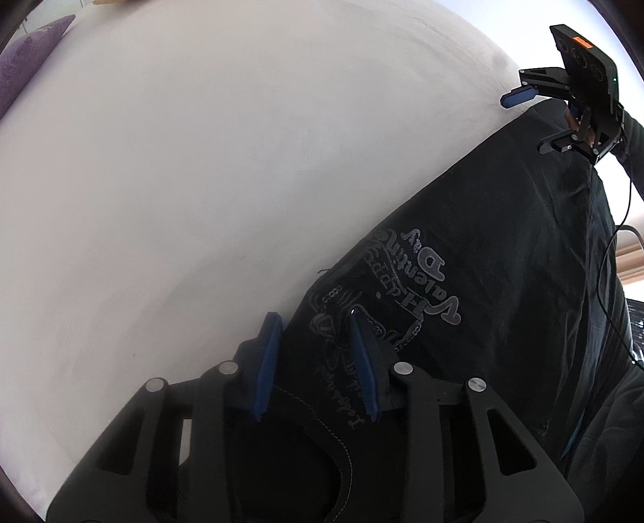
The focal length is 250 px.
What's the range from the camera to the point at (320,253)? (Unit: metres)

About 0.196 metres from the camera.

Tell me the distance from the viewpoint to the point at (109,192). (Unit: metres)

Maybe 0.176 metres.

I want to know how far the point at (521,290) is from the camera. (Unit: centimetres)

I'd say 20.7 centimetres.

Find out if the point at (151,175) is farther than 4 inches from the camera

Yes.

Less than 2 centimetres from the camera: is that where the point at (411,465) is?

No.

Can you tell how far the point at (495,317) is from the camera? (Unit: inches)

It's about 7.5 inches away.

